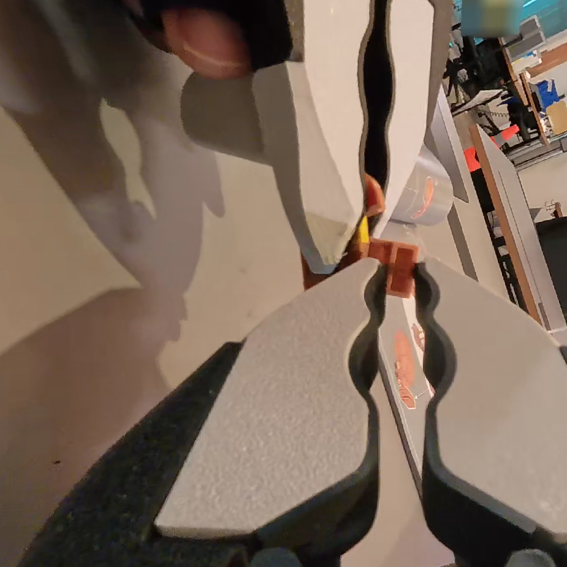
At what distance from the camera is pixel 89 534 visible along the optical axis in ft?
0.227

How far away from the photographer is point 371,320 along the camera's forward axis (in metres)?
0.100

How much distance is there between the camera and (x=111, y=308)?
0.164 m

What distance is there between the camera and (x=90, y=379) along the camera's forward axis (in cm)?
15.1

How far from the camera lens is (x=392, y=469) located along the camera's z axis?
254 millimetres

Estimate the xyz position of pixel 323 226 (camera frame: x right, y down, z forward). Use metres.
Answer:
(0.013, -0.015, 0.136)

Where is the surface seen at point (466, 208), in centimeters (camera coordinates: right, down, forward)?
(23.5, -9.4, 58.5)

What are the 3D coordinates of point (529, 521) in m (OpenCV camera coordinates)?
(0.032, 0.031, 0.058)

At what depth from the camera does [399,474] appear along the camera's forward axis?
25.6 cm

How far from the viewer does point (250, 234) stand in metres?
0.227

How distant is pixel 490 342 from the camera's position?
3.47 inches

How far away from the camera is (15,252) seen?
149mm
